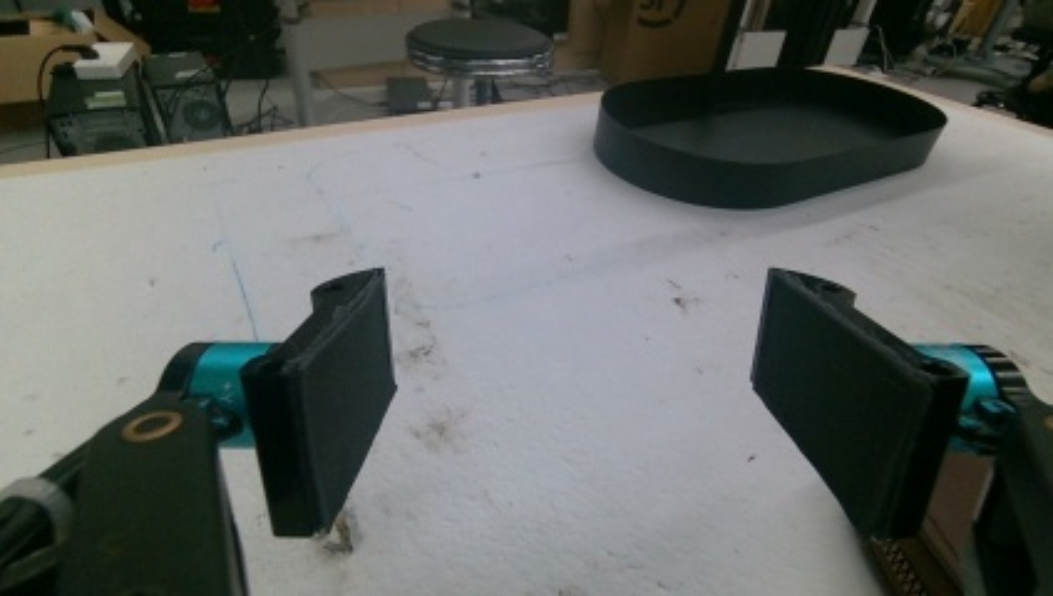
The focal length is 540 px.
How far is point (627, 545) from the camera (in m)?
0.15
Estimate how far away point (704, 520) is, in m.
0.16
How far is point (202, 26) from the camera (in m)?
2.05
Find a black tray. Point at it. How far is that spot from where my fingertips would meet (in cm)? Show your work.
Where the fingertips would meet: at (575, 328), depth ~ 11.2 cm
Black tray: at (743, 140), depth ~ 42.4 cm
Ahead = object depth - fingertip depth = 42.4 - 11.2 = 31.2 cm
Right of the fingertips ~ 16.3 cm
Down from the fingertips ~ -13.0 cm
Straight-line distance = sqrt(ahead**2 + right**2 + down**2) = sqrt(31.2**2 + 16.3**2 + (-13.0)**2) = 37.5 cm
